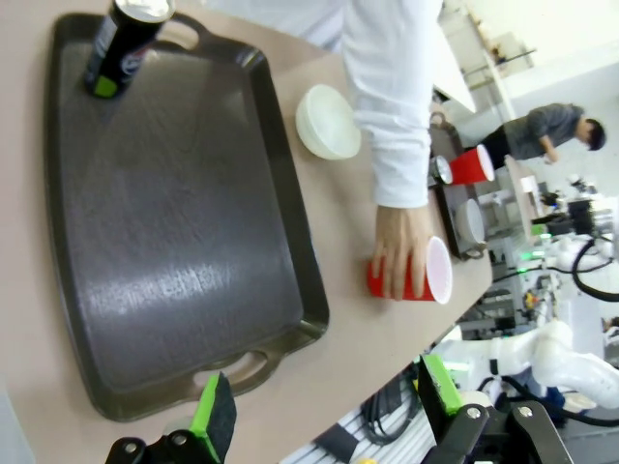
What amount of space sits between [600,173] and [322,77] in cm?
296.9

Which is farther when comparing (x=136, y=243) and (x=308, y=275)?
(x=308, y=275)

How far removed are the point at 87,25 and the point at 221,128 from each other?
7.90 inches

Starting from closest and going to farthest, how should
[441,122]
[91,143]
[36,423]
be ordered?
[36,423], [91,143], [441,122]

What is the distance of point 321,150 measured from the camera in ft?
1.504

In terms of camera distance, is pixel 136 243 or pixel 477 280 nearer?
pixel 136 243

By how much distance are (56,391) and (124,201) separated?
0.184 meters

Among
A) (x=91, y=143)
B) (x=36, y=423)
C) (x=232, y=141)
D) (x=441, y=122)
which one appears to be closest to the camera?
(x=36, y=423)

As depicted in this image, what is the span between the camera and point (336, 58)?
1.914 feet

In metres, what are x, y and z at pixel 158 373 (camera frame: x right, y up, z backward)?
(-0.136, -0.127, -0.298)

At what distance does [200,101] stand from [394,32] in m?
0.248

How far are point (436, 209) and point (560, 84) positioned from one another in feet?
7.843

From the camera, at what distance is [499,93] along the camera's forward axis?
228.1cm

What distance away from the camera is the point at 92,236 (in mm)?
273

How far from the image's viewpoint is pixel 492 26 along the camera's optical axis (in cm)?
224.6

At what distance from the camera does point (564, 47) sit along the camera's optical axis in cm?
189.4

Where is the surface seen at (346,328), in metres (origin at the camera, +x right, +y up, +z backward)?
(0.063, -0.124, -0.480)

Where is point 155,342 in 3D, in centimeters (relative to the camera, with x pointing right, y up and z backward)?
(-13.8, -9.7, -30.1)

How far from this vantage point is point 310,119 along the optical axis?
1.417ft

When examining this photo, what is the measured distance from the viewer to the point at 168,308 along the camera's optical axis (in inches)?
12.51

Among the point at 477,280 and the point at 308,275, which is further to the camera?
the point at 477,280

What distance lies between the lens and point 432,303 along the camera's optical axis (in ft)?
2.169

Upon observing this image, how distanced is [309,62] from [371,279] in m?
0.364
